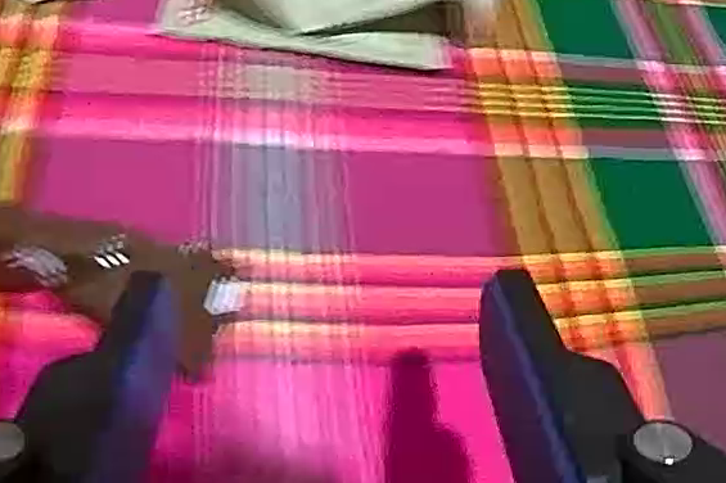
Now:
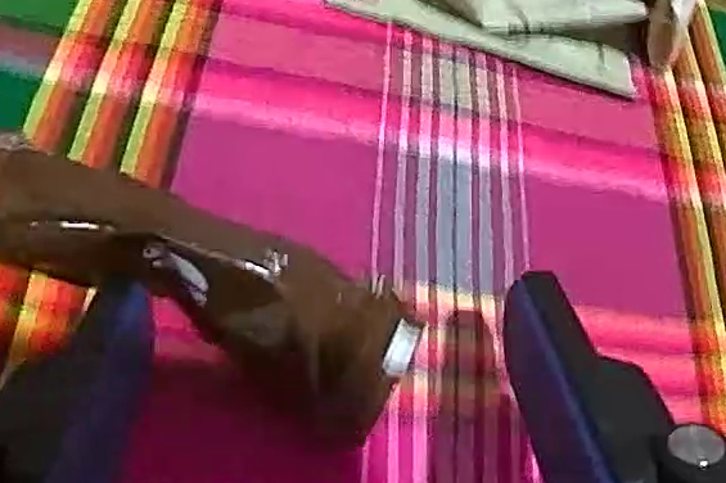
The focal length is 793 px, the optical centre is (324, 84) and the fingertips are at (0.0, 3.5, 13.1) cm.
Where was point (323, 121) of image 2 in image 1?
[163, 129]
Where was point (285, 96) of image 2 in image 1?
[130, 113]
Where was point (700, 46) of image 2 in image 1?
[516, 18]
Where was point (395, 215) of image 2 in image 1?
[227, 197]
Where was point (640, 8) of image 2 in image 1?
out of view
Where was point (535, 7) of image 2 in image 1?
[341, 7]
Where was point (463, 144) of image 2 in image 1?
[288, 132]
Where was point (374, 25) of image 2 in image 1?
[201, 44]
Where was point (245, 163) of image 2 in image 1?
[96, 171]
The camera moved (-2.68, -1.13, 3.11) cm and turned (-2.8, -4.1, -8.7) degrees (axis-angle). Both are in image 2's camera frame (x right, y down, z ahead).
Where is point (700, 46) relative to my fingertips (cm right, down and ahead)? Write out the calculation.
Same point in image 1: (516, 18)
Lens distortion: too large to triangulate
Depth ≈ 21.2 cm
Right of the camera ≈ 11.0 cm
Down from the camera ≈ -1.1 cm
From the fingertips = (right, down, depth) - fingertips = (11.0, -1.1, 21.2) - (0.0, 3.5, 13.1) = (11.0, -4.6, 8.1) cm
Would closing now pinch that exact spot? no
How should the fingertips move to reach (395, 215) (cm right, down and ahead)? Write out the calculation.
Same point in image 1: (227, 197)
Lens distortion: small
With the camera's turn undone = (227, 197) rotated by (2.8, 4.1, 8.7) degrees = (272, 146)
Shift in x = 272 - 395 = -123 px
Pixels from centre = 272 - 324 = -52 px
Depth = (focal length * move right - pixels from centre * move ahead) / shift = (793 * (-2.68) - (-52) * 3.11) / (-123) = (-2125.24 - (-161.72)) / (-123) = -1963.52 / (-123) = 16.0 cm
Right of the camera = (x - centre x) * depth / focal length = (395 - 324) * 16.0 / 793 = 1.4 cm
Down from the camera = (y - centre y) * depth / focal length = (215 - 84) * 16.0 / 793 = 2.6 cm
From the fingertips = (right, down, depth) - fingertips = (1.4, 2.6, 16.0) - (0.0, 3.5, 13.1) = (1.4, -0.9, 2.9) cm
Would closing now pinch that exact spot? no
